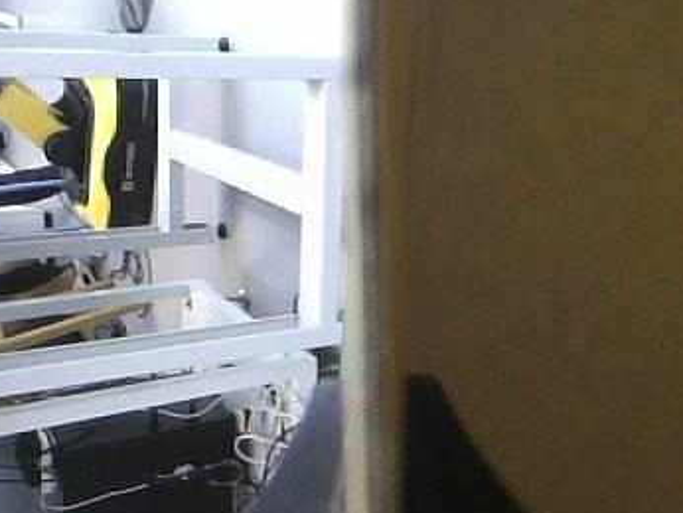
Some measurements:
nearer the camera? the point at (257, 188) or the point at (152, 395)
the point at (152, 395)

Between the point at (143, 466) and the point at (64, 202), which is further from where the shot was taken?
the point at (64, 202)

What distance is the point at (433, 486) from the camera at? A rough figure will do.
approximately 0.1 metres

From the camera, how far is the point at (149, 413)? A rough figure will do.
approximately 2.6 metres

